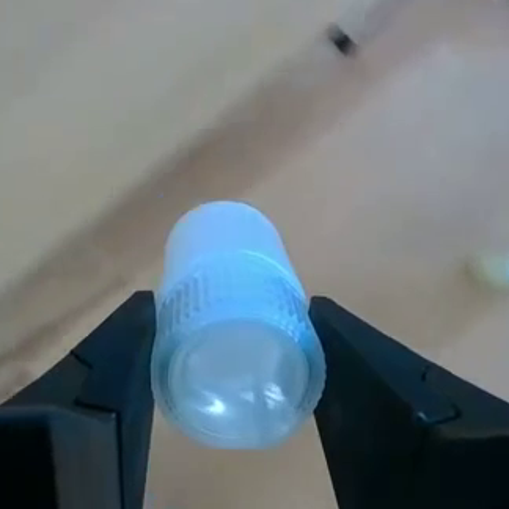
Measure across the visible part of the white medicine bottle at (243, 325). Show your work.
Physical span ~ 2.7 cm
Edges: (156, 325), (311, 325)
Span in the image = 311 - 156 = 155 px
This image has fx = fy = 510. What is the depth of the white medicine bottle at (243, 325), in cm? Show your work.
Depth = focal length * physical span / span in the image = 510 * 2.7 / 155 = 8.9 cm
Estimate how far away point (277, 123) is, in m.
0.400
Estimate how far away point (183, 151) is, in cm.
25.2
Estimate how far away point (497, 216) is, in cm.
39.9
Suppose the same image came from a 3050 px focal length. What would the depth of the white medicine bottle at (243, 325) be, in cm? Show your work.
Depth = focal length * physical span / span in the image = 3050 * 2.7 / 155 = 53.1 cm
